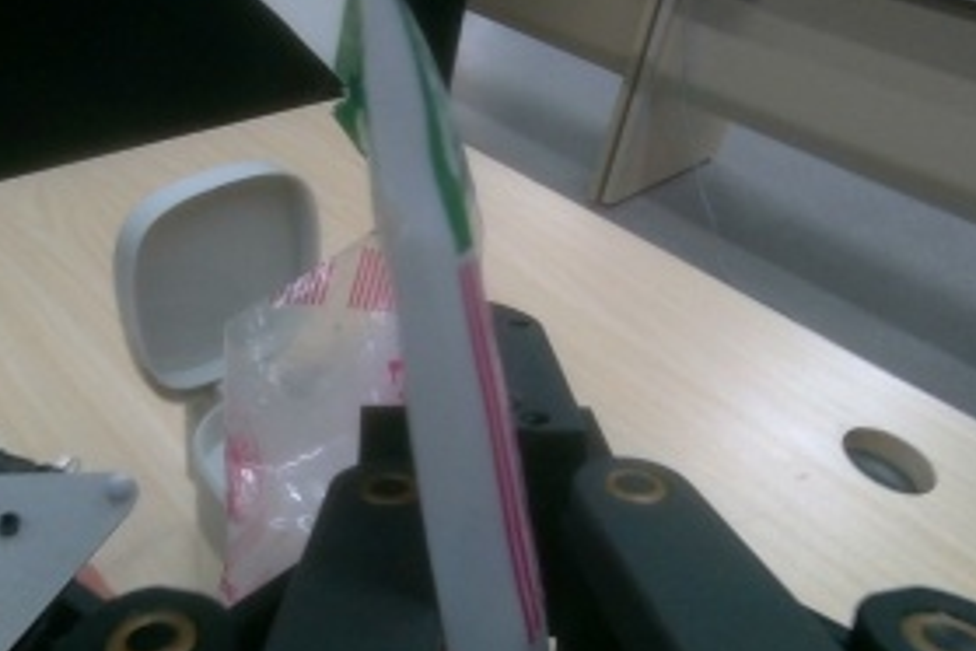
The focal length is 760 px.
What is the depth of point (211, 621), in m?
0.059
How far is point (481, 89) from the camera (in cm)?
246.8
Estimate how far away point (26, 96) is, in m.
0.798
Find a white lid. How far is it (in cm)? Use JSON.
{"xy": [218, 239], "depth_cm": 24.7}
